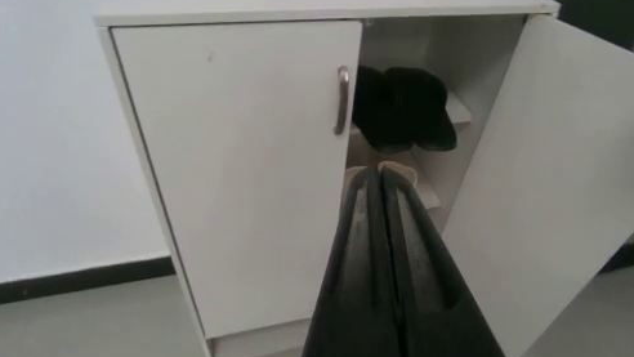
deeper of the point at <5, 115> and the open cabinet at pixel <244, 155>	The point at <5, 115>.
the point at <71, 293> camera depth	79.7 centimeters.
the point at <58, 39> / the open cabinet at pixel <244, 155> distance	29.7 centimeters.
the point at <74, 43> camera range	52.9 centimeters.
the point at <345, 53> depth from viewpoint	36.6 centimeters.
